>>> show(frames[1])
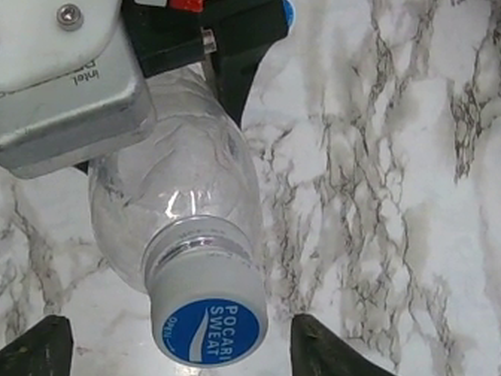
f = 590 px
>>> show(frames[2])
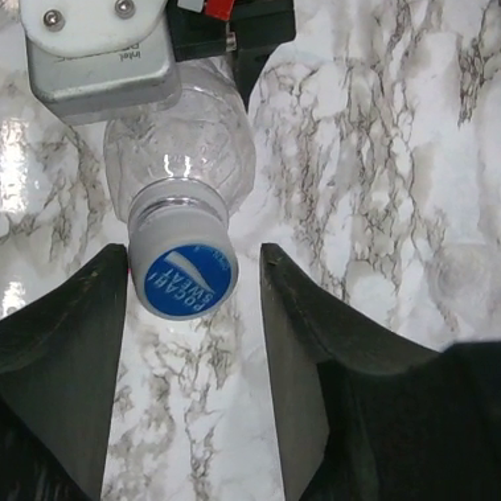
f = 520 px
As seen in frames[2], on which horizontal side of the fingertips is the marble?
right

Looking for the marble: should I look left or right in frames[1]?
right

